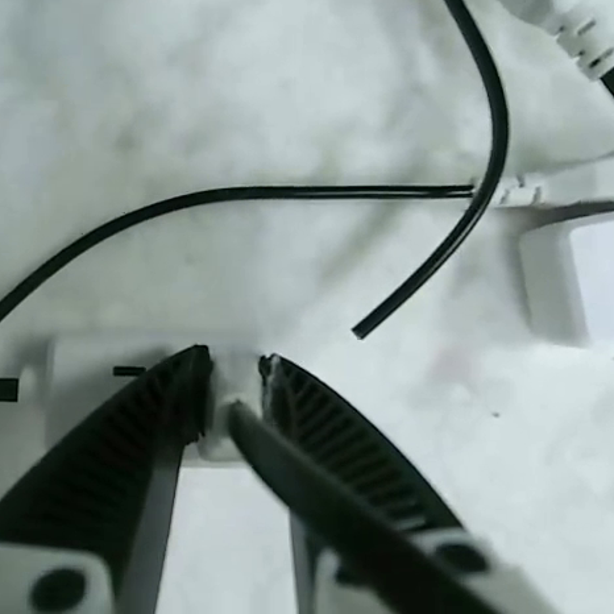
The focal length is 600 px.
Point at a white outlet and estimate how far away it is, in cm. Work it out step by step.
Location: (598, 272)
Opposite edges: (595, 216), (609, 342)
Apparent size = sqrt((609 - 595)^2 + (342 - 216)^2) = 127 px
Actual size: about 2.7 cm
Distance from the camera = focal length * actual size / apparent size = 600 * 2.7 / 127 = 12.8 cm
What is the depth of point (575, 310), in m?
0.131
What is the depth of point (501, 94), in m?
0.134
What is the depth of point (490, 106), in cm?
13.5
